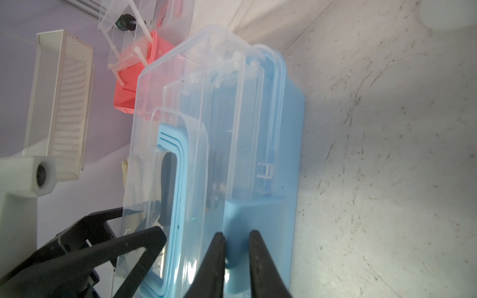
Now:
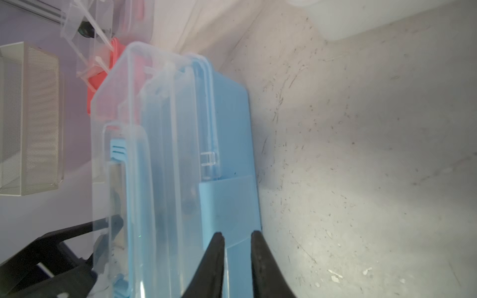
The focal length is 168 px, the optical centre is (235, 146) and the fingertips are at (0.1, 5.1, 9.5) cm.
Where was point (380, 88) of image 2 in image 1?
out of view
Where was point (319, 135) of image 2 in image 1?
[416, 143]
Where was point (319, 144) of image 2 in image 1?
[416, 154]
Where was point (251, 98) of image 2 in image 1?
[313, 98]
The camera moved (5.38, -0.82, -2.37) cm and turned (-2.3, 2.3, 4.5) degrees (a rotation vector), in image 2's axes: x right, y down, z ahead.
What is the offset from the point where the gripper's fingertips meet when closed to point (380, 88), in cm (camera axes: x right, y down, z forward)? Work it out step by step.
Match in image 1: out of view, so can't triangulate
Estimated depth ≈ 13.0 cm
Right of the camera ≈ 11.3 cm
Down from the camera ≈ -4.2 cm
From the fingertips = (right, down, depth) − fingertips = (11.3, -4.2, 13.0) − (0.1, 5.1, 9.5) = (11.2, -9.3, 3.5) cm
Between the fingers? no
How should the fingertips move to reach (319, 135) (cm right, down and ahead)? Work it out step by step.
Match in image 1: (416, 143)
Lens distortion: small
With the camera's turn undone = (416, 143) rotated by (2.3, -2.3, -4.5) degrees = (402, 123)
Parallax in x = 402 − 319 = 83 px
Pixels from centre = 402 − 235 = 167 px
Depth = (focal length × move right − pixels from centre × move ahead) / parallax = (168 × 5.38 − 167 × (-2.37)) / 83 = (903.84 − (-395.79)) / 83 = 1299.63 / 83 = 15.7 cm
Right of the camera = (x − centre x) × depth / focal length = (319 − 235) × 15.7 / 168 = 7.8 cm
Down from the camera = (y − centre y) × depth / focal length = (135 − 146) × 15.7 / 168 = -1.0 cm
From the fingertips = (right, down, depth) − fingertips = (7.8, -1.0, 15.7) − (0.1, 5.1, 9.5) = (7.7, -6.1, 6.2) cm
Between the fingers? no
